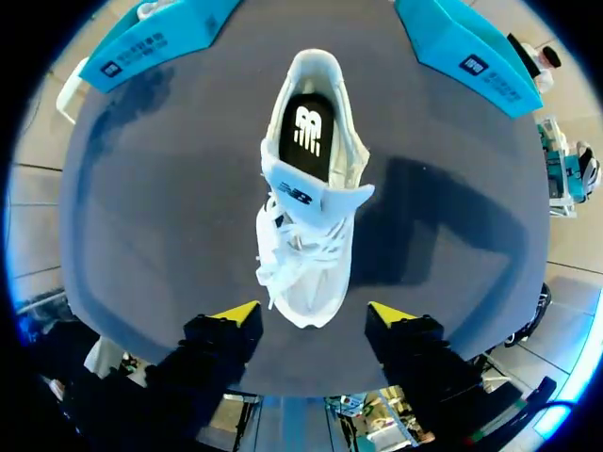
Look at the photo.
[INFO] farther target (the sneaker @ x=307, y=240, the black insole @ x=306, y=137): The black insole.
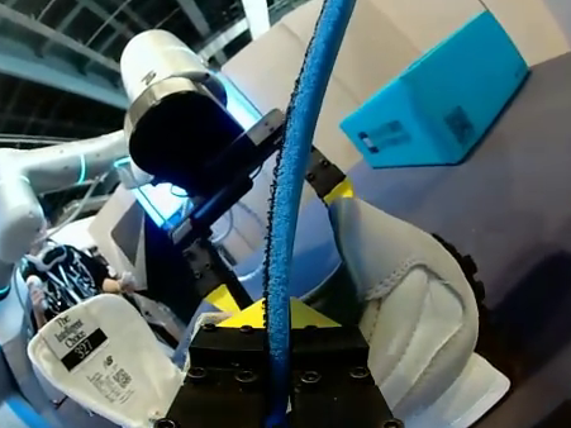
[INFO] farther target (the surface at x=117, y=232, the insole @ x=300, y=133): The surface at x=117, y=232.
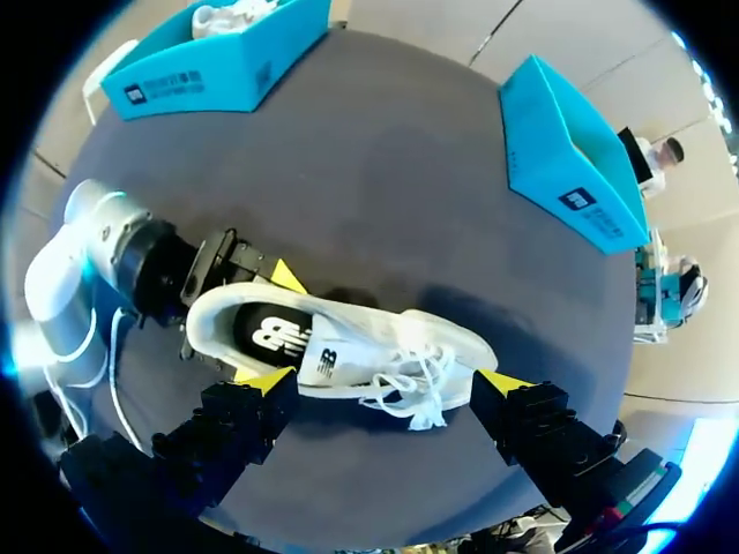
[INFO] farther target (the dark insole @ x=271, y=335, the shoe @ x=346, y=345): The dark insole.
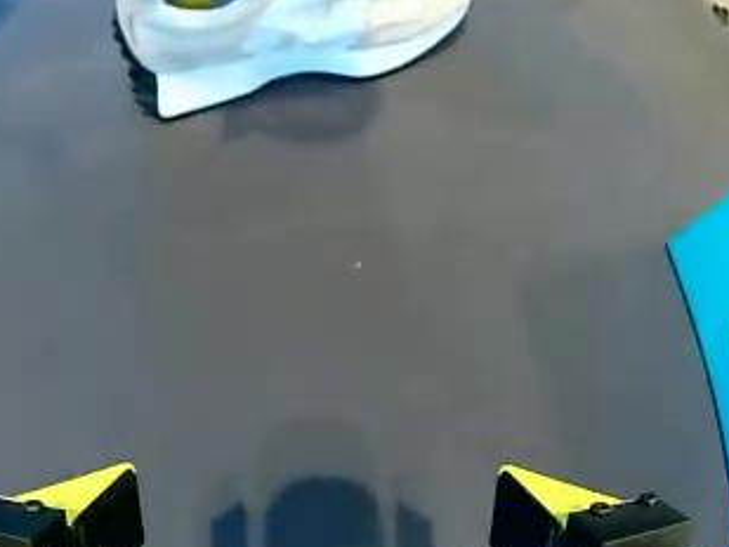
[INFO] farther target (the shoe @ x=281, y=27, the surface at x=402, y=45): The surface at x=402, y=45.
